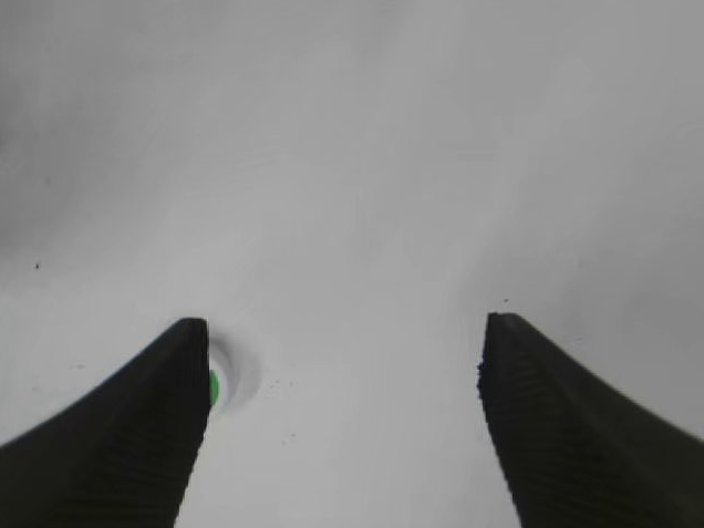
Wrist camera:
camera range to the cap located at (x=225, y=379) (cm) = 21.5
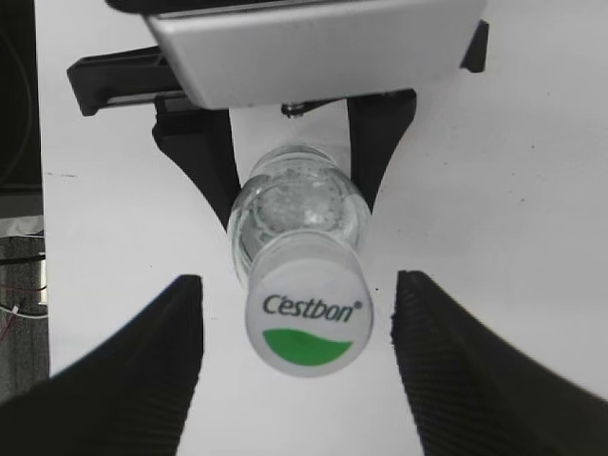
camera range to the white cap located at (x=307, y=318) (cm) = 11.2
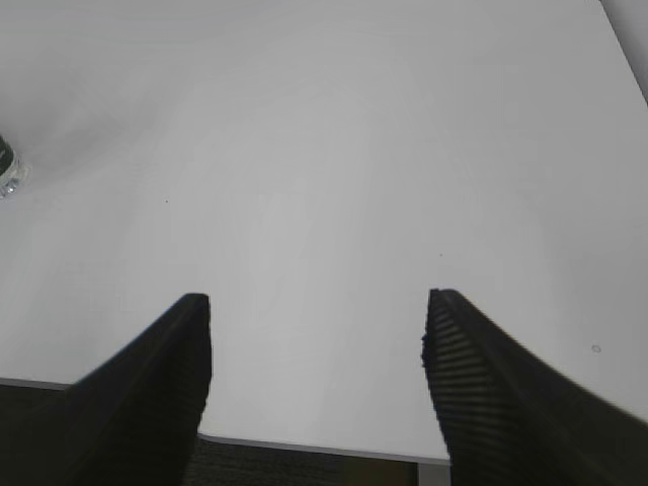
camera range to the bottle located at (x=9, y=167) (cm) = 41.5
